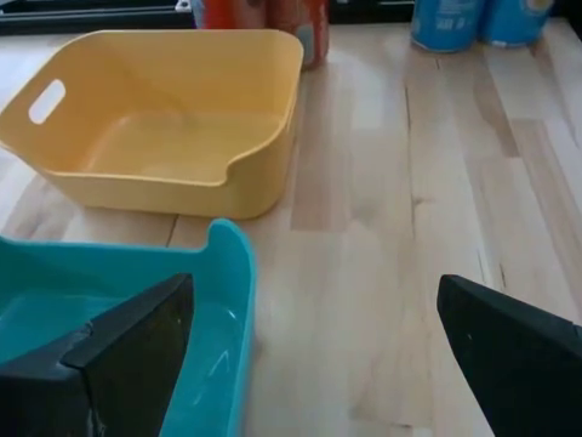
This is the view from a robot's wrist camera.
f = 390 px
Q1. In image terms, is the blue can @ (444, 22) left of the end effector?
A: No B: Yes
A1. A

Q2. Estimate the straight-line distance from the gripper tips to the red can @ (307, 23).
A: 168mm B: 85mm C: 43mm D: 331mm
A2. D

Q3. How much does the wrist need to advance for the fingertips to be even with the blue can @ (444, 22)?
A: 671mm B: 167mm C: 335mm
A3. C

Q4. how much up/down does the arm need to go, in the tool frame, to face the blue can @ (444, 22) straight on
A: up 111mm B: down 111mm
A4. A

